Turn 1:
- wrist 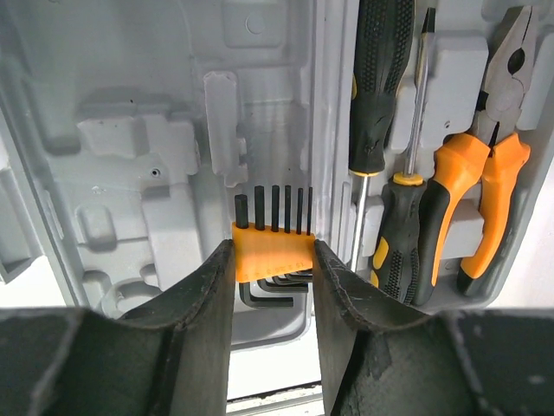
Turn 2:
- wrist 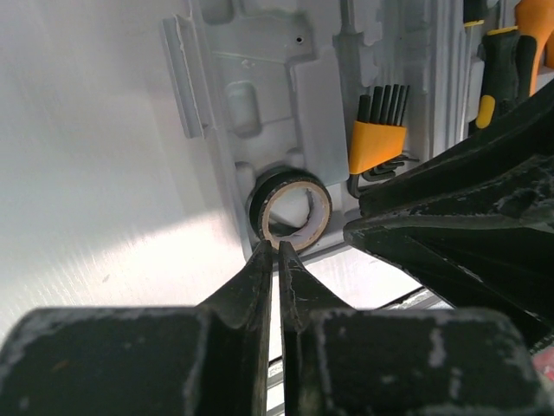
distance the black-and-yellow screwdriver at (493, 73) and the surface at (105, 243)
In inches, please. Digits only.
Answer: 9.1
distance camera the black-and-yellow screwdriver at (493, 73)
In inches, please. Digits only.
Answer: 7.7
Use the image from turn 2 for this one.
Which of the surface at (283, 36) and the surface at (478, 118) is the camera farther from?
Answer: surface at (478, 118)
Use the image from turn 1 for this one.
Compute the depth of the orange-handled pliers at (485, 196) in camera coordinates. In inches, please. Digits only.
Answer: 7.3
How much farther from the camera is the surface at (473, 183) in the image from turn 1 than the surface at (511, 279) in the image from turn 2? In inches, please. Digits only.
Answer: 2.1
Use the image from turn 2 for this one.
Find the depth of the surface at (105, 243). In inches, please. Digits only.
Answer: 6.3
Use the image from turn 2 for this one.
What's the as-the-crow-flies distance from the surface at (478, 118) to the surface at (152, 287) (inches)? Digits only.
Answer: 8.5
